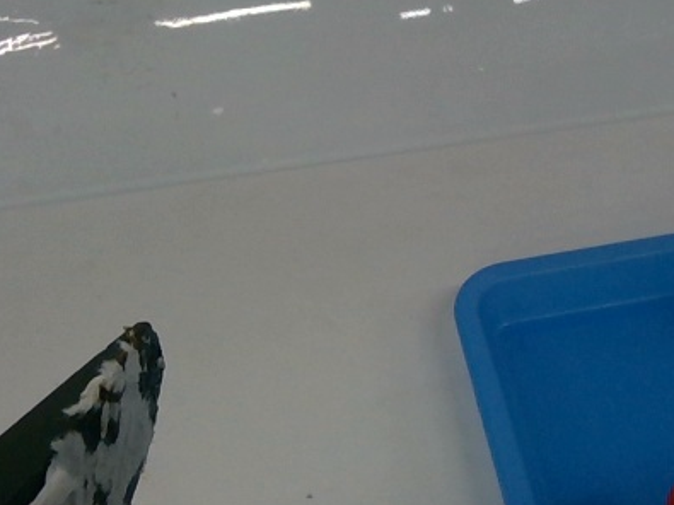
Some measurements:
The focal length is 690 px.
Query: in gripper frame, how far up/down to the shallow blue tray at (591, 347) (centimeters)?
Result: 20.1 cm down
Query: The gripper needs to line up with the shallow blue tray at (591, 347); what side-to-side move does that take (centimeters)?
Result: 10.6 cm right
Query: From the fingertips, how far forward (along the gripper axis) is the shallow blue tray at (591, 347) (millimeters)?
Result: 212 mm
